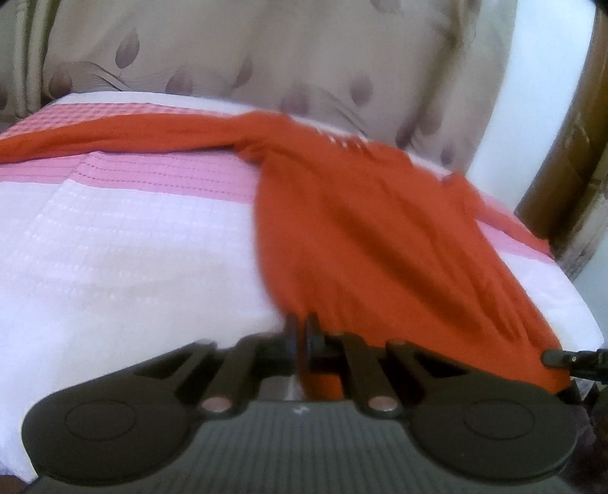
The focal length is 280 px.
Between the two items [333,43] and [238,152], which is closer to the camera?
[238,152]

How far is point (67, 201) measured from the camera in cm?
17.1

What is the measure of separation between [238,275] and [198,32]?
510 mm

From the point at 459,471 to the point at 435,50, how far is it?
72.5 centimetres

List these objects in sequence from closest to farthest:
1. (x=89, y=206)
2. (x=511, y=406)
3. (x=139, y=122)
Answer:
(x=511, y=406) → (x=89, y=206) → (x=139, y=122)

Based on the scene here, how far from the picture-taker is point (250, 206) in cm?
24.6

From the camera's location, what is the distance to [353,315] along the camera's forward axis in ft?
0.57

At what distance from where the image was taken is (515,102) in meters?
0.58

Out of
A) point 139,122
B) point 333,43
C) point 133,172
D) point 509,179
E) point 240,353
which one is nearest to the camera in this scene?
point 240,353

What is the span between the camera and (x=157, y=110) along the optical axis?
38.0 centimetres

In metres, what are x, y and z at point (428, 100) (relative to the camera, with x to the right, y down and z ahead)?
(0.299, -0.358, 0.559)

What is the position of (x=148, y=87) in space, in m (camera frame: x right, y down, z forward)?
(-0.314, -0.334, 0.447)

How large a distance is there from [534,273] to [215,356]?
523mm

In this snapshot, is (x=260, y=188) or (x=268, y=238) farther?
(x=260, y=188)

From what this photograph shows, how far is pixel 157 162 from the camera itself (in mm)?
255

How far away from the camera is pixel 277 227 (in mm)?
223

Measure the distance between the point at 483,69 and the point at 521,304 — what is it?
599 millimetres

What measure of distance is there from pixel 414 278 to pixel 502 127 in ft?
2.52

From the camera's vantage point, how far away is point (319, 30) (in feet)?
1.43

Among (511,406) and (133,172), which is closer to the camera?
(511,406)

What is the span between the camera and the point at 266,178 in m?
0.28

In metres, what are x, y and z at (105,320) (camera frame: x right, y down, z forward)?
(-0.105, 0.037, 0.121)

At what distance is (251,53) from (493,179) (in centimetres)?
81.4
